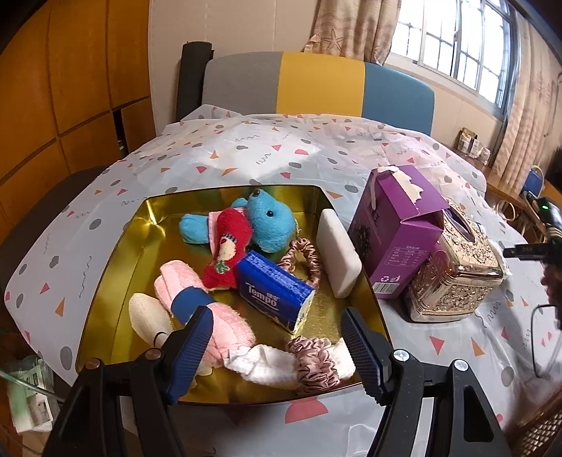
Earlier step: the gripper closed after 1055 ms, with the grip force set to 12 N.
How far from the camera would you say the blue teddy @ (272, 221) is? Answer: 26.4 cm.
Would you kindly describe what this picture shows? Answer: A shallow container of soft toys and other small items sits on a patterned sheet beside two boxes, with a gripper's dark fingertips in the foreground and a window behind.
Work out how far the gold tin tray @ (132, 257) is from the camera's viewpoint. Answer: 25.7 cm.
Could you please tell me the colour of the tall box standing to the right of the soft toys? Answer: The tall box is purple.
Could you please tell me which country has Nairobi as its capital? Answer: Nairobi is the capital of Kenya.
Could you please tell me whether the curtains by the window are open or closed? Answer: They are open.
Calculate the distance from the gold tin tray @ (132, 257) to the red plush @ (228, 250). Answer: 15.7 cm.
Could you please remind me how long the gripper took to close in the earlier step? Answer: The gripper took 1055 ms to close.
